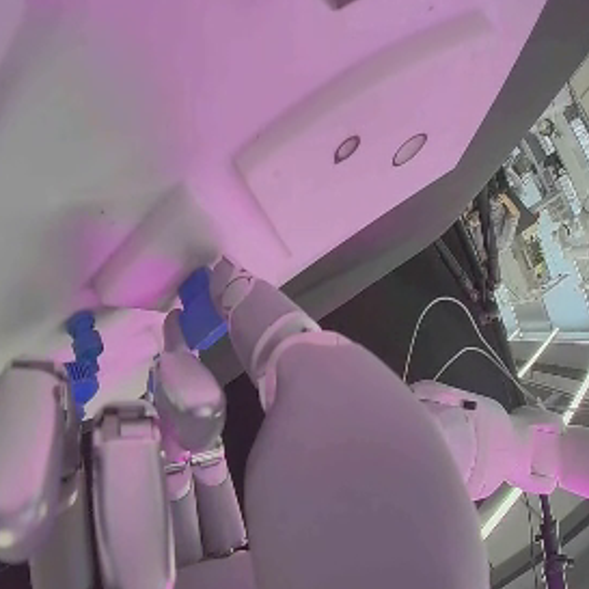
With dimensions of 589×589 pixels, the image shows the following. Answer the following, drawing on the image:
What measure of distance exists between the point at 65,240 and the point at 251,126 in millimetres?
66

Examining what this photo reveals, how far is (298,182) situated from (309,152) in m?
0.014

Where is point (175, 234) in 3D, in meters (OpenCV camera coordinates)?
(-0.043, -0.019, 0.102)

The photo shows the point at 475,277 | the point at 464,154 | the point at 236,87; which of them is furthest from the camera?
the point at 475,277

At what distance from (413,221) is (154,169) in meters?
0.323

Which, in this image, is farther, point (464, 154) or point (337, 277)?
point (337, 277)

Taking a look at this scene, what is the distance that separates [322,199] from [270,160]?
52mm

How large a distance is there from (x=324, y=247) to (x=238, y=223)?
10.5 centimetres

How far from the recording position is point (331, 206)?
16.1 cm

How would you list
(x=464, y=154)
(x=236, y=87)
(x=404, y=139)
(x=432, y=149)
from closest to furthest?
(x=236, y=87), (x=404, y=139), (x=432, y=149), (x=464, y=154)

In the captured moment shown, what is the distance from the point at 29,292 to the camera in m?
0.074

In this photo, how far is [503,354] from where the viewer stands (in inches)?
26.26

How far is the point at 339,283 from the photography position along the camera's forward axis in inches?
16.53

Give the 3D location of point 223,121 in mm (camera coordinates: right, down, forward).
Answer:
(-20, -43, 84)

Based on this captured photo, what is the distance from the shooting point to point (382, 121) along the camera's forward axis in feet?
0.378

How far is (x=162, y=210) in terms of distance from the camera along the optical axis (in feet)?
0.309

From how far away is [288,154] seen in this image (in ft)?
0.335

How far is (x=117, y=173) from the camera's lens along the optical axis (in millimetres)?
72

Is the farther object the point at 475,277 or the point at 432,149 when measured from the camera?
the point at 475,277

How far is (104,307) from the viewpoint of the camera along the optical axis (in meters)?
0.116

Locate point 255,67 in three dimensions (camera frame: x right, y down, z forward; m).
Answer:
(-0.009, -0.051, 0.075)

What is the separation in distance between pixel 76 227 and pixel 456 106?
0.572 feet

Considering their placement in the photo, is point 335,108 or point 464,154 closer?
point 335,108
